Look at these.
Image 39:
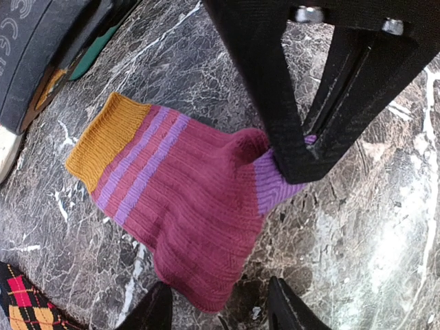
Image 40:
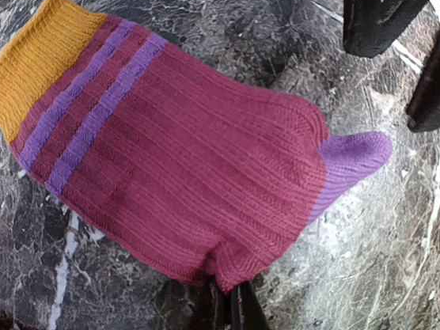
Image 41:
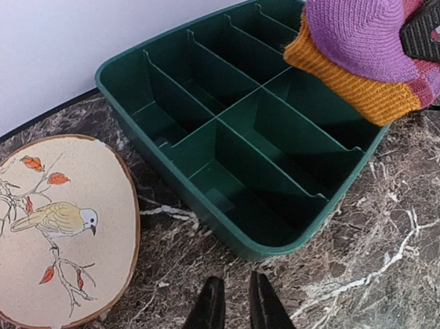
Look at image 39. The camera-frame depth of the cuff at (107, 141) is 17.2 cm.
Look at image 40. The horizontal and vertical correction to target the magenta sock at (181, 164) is 1.7 cm left and 3.6 cm up.
